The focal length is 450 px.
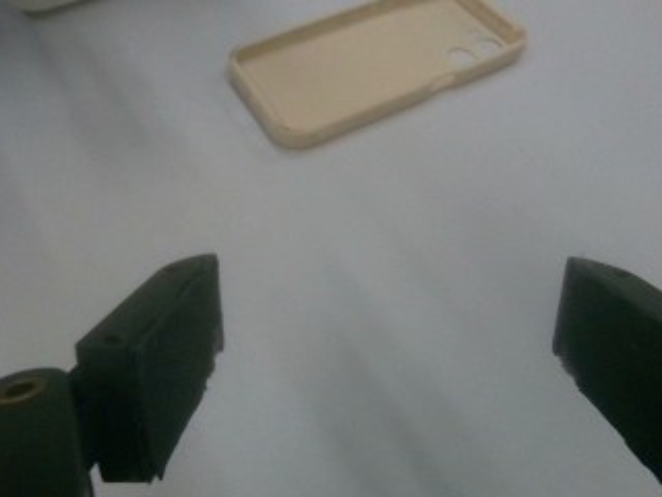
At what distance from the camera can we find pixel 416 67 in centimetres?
26.1

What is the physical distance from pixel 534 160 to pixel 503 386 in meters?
0.120

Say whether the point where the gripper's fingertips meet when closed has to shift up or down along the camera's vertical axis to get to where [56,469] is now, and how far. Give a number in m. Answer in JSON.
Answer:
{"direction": "down", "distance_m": 0.017}

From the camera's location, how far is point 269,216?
20.9 cm

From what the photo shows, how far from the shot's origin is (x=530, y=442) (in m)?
0.160

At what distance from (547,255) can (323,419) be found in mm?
121

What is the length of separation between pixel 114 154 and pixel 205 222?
65mm

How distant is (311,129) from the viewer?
0.740 feet

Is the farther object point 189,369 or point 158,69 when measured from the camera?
point 158,69

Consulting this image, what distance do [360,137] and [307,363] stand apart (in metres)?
0.121

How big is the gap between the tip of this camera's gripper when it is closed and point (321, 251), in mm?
90

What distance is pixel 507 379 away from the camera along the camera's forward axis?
6.74 inches

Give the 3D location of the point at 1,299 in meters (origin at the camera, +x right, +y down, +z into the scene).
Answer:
(-0.135, 0.021, 0.188)

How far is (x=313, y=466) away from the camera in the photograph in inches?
6.15

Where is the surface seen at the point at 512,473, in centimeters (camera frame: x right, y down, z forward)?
(6.4, 7.9, 15.5)

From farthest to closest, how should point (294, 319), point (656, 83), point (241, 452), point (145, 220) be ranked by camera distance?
point (656, 83)
point (145, 220)
point (294, 319)
point (241, 452)

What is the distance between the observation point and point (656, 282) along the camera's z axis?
7.58 inches

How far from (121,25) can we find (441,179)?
0.219 metres

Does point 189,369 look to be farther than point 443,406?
No

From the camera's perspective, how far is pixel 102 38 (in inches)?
10.76

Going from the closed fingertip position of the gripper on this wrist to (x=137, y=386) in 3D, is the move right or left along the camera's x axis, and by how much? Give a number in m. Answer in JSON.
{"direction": "left", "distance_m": 0.040}

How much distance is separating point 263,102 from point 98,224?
0.329ft

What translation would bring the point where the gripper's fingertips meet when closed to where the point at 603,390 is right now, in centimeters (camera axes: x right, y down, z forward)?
(3.7, 1.9, -3.2)

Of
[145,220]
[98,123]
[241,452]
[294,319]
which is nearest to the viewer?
[241,452]

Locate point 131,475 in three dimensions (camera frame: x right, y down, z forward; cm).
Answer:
(-3.0, 3.4, 6.8)

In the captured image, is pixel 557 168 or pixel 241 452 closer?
pixel 241 452

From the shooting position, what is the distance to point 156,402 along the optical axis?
0.225ft
